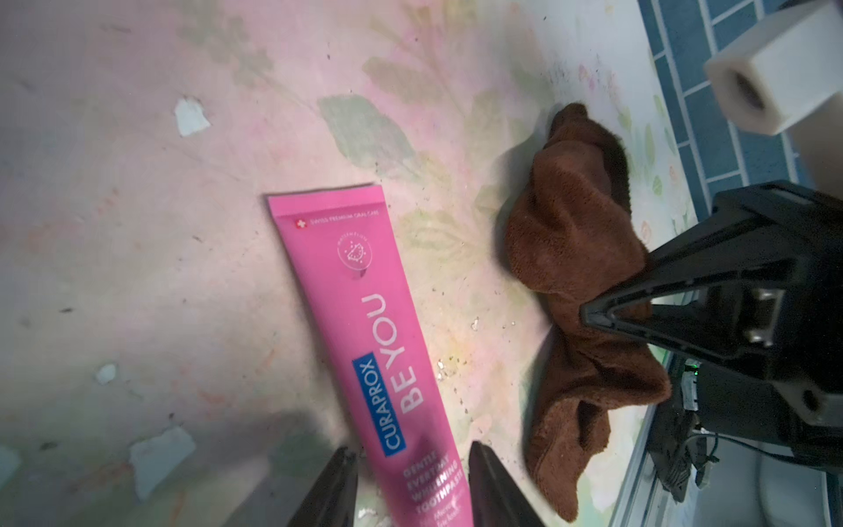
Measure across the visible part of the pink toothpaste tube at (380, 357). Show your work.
Actual span ~ 3.3 cm
Endpoints: (334, 371), (425, 345)
Apparent span = sqrt((425 - 334)**2 + (371 - 345)**2) = 95 px
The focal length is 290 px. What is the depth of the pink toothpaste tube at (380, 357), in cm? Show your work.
Depth = focal length * actual span / apparent span = 290 * 3.3 / 95 = 10.1 cm
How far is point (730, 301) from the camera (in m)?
0.134
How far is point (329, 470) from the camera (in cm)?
8.1
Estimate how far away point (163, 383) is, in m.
0.083
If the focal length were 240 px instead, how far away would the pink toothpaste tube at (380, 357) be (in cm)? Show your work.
Depth = focal length * actual span / apparent span = 240 * 3.3 / 95 = 8.3 cm
